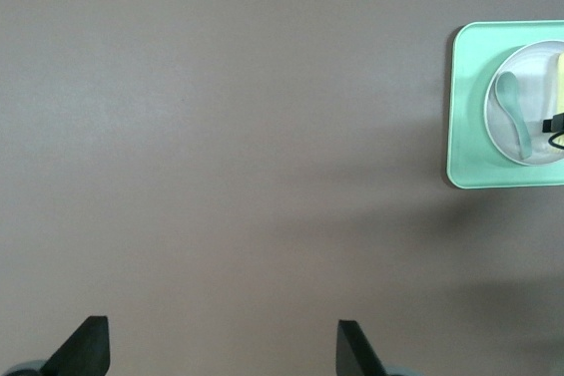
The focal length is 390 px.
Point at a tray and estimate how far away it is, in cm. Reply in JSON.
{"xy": [476, 166], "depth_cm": 64.8}
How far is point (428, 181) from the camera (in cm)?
65.2
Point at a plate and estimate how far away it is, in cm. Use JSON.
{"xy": [534, 62], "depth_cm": 61.8}
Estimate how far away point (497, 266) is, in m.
0.68
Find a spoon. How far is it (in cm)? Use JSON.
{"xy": [507, 86], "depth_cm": 62.0}
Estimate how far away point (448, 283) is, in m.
0.68
